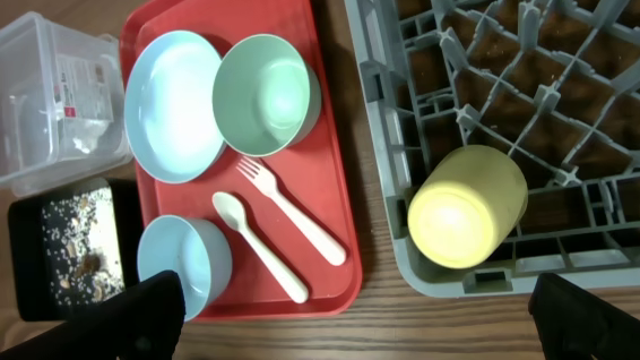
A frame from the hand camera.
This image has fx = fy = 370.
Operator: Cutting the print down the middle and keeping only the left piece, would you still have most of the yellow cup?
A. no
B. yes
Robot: A. no
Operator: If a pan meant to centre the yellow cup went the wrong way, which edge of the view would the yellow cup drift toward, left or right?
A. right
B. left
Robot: A. right
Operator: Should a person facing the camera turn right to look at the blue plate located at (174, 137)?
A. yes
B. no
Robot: A. yes
